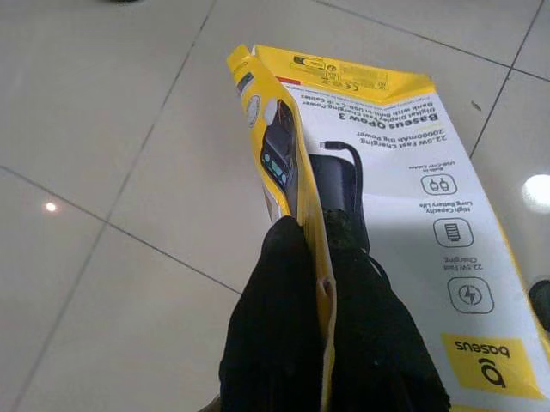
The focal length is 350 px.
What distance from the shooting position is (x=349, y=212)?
12.4 cm

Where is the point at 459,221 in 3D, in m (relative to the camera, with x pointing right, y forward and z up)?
(0.063, 0.120, -0.005)

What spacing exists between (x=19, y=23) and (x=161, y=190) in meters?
0.612

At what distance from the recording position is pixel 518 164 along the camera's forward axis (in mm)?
588

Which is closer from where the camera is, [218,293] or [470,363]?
[470,363]

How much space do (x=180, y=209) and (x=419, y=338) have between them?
0.635 m

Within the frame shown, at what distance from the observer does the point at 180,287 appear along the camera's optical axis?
648 mm

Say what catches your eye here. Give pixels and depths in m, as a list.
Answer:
- yellow power-bank package (387, 206): 0.132 m

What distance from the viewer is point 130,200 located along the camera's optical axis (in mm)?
687

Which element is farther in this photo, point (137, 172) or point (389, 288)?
point (137, 172)

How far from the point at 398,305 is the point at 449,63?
676mm

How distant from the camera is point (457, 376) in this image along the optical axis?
0.097m

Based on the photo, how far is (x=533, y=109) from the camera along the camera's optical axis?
0.597 meters

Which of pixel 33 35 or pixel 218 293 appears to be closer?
pixel 218 293

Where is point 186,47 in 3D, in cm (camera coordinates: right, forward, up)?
(-17.9, 69.5, 31.4)

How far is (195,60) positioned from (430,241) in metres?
0.674

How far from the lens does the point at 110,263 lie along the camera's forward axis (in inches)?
26.86

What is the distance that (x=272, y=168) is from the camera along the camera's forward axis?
124 millimetres
